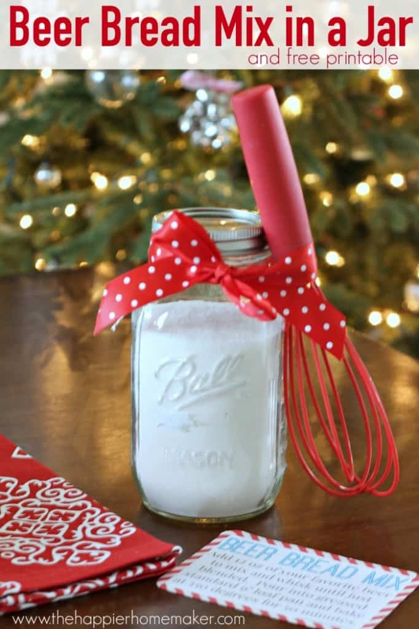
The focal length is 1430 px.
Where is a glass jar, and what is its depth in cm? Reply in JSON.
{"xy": [209, 392], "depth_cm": 81.8}
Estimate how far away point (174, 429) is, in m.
0.825
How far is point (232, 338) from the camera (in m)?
0.821
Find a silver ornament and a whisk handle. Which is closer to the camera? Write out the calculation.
Silver ornament: at (209, 120), depth ≈ 191.1 cm
Whisk handle: at (271, 169), depth ≈ 82.6 cm
Depths: 82.6 < 191.1
Answer: whisk handle
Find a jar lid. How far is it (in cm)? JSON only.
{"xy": [225, 228], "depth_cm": 82.9}
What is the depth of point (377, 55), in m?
2.198
